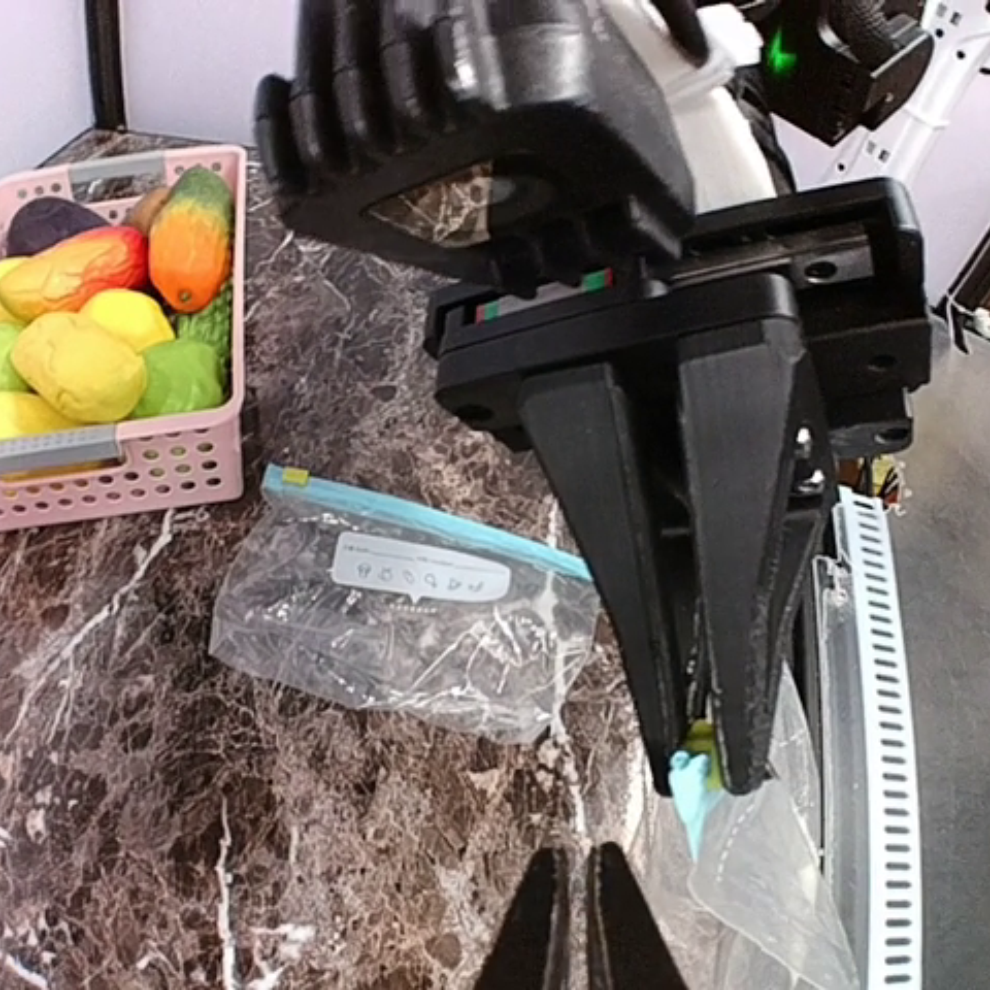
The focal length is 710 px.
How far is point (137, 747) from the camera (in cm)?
28.1
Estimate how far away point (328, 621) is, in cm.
33.4
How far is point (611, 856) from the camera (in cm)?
8.4
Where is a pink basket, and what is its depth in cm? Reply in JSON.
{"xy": [163, 463], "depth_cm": 32.1}
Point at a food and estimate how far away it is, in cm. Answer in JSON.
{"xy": [77, 366], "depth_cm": 26.9}
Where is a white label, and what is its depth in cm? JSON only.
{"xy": [366, 562], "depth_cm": 34.0}
